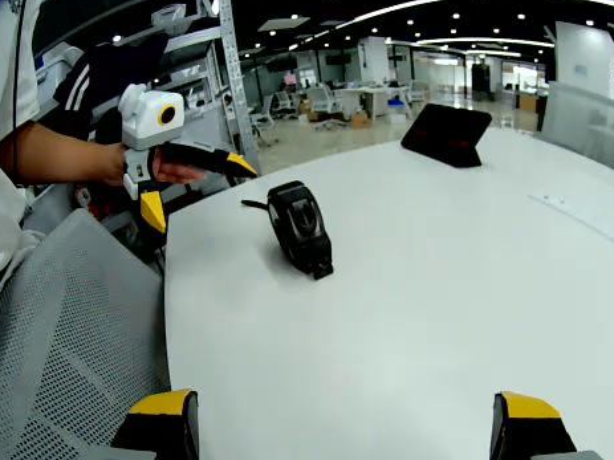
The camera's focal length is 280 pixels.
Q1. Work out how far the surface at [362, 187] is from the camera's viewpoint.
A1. The camera is 47.0 centimeters from the surface at [362, 187].

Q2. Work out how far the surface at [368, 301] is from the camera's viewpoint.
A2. The camera is 24.4 centimeters from the surface at [368, 301].

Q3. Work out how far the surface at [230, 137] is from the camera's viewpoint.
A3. The camera is 128.3 centimeters from the surface at [230, 137].

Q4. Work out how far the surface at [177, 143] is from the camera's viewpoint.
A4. The camera is 32.8 centimeters from the surface at [177, 143].

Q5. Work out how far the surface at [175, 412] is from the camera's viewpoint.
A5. The camera is 8.2 centimeters from the surface at [175, 412].

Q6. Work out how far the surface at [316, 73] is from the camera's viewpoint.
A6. The camera is 548.0 centimeters from the surface at [316, 73].

